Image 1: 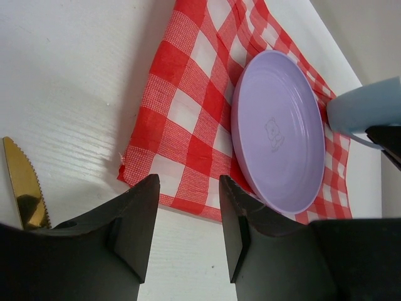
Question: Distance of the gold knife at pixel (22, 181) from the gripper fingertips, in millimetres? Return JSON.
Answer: {"result_mm": 102}

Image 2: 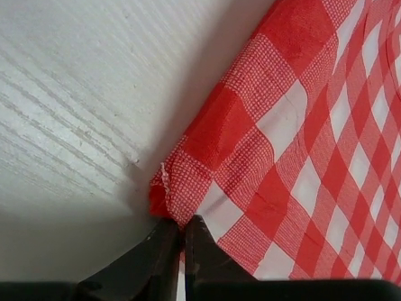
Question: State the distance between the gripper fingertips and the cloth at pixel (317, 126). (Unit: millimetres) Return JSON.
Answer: {"result_mm": 93}

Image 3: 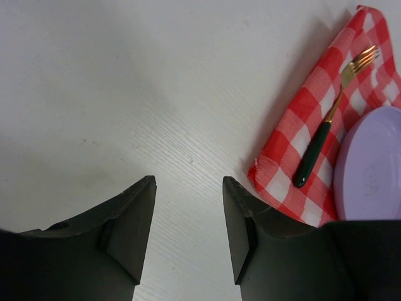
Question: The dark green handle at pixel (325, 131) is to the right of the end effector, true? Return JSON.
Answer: {"result": true}

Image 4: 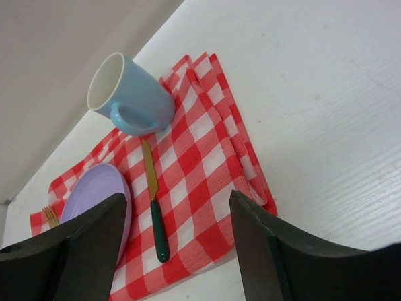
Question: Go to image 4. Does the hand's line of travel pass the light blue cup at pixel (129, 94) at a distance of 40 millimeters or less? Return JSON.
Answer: {"result": false}

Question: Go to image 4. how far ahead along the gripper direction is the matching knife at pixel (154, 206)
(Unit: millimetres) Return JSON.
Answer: {"result_mm": 94}

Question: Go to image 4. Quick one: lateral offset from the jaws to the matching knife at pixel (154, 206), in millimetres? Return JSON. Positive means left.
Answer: {"left_mm": 36}

